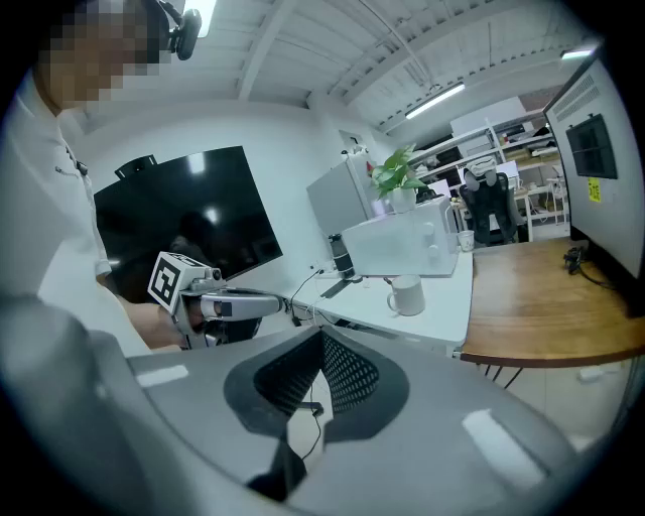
Looking through the camera, the mug at column 408, row 296 is about 358 mm away.
Along the viewing axis, the point at column 436, row 164 lies beyond the point at column 316, row 310 by 2308 mm.
The point at column 269, row 250 lies at roughly 790 mm from the camera.
The front-to-back separation from the point at column 458, row 265 back to the point at column 257, row 263 is 278 mm.
The range from the camera to the point at column 288, row 180 is 1338 mm.
